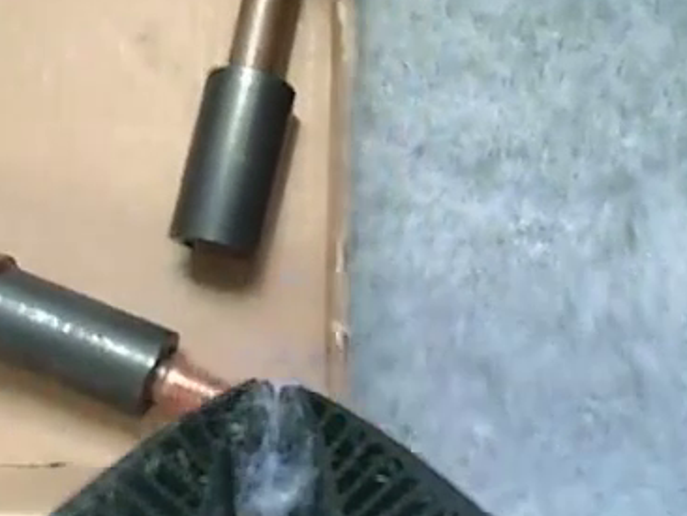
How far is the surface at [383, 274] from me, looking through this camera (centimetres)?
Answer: 16.7 centimetres from the camera.
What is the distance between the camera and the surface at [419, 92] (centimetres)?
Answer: Roughly 17.3 centimetres from the viewpoint.
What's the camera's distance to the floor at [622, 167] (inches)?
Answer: The depth is 6.7 inches.
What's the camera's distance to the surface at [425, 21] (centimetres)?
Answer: Roughly 17.5 centimetres from the viewpoint.
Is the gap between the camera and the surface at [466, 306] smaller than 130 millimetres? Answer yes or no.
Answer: No
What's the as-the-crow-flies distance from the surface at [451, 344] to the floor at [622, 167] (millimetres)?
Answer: Just about 49 millimetres.
